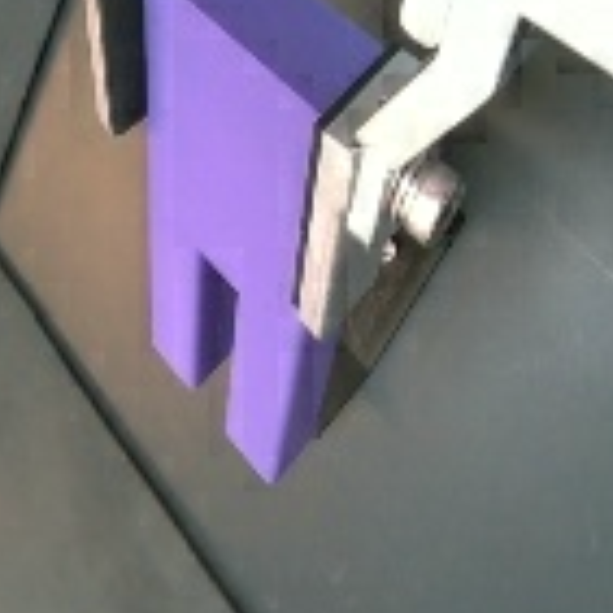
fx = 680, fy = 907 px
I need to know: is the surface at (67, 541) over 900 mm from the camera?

No.

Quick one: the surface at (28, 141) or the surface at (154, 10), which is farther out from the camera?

The surface at (28, 141).

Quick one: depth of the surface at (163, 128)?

152 mm.

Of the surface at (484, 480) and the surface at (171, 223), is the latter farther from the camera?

No.

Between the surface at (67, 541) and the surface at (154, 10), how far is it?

349 mm.

